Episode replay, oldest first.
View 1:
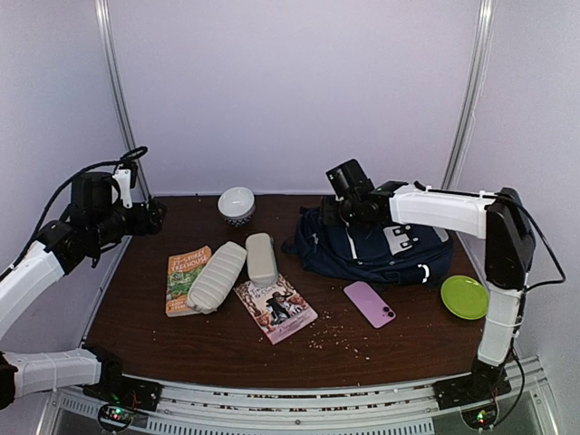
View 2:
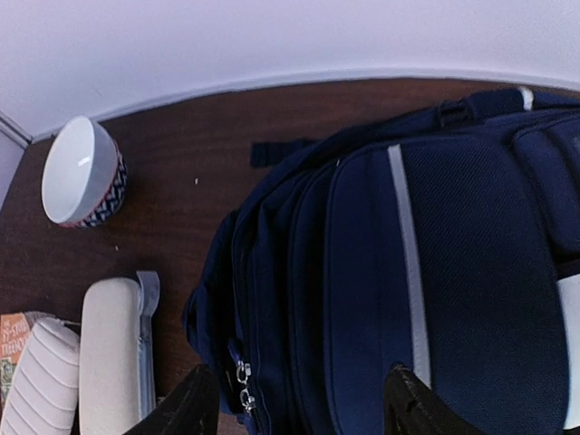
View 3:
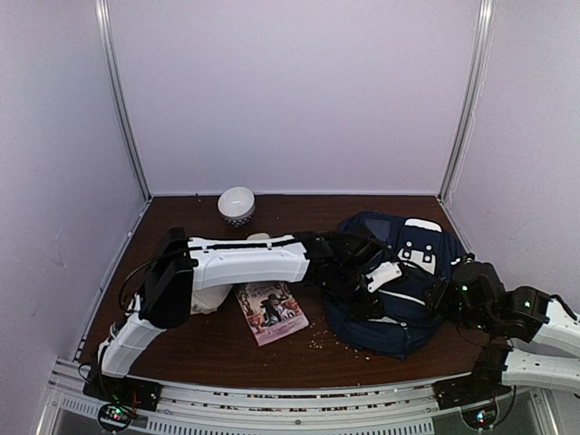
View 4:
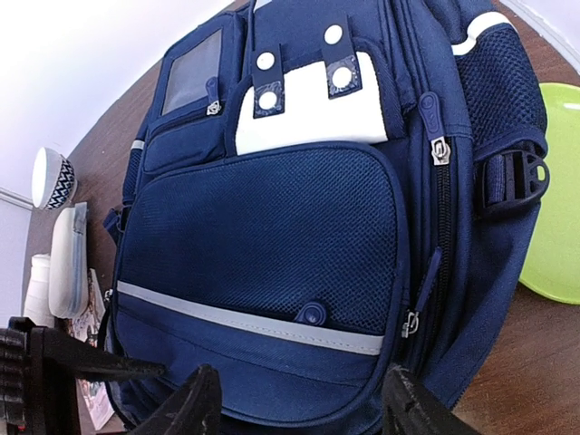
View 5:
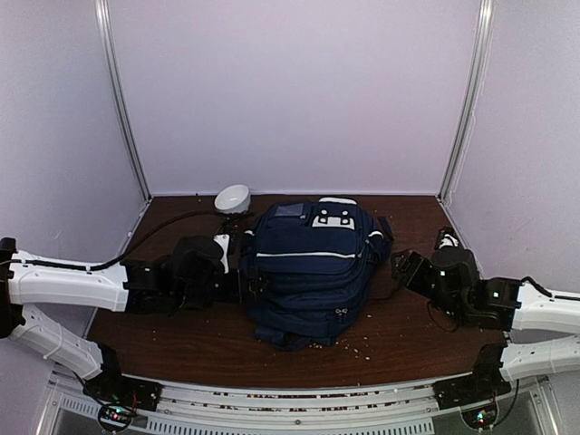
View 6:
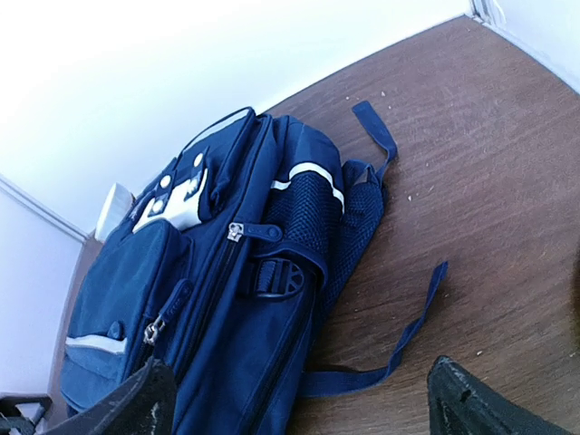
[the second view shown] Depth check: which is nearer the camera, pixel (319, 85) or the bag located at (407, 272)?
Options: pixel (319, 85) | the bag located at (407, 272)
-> the bag located at (407, 272)
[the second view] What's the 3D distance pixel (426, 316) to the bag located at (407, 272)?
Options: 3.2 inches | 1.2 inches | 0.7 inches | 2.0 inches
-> 1.2 inches
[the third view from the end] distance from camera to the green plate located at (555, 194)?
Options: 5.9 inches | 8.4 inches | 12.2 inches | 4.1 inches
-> 5.9 inches
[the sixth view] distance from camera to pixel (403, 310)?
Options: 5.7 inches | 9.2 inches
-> 9.2 inches
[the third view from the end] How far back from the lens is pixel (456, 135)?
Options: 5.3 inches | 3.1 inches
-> 5.3 inches
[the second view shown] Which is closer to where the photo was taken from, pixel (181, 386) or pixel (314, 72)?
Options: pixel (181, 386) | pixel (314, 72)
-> pixel (181, 386)
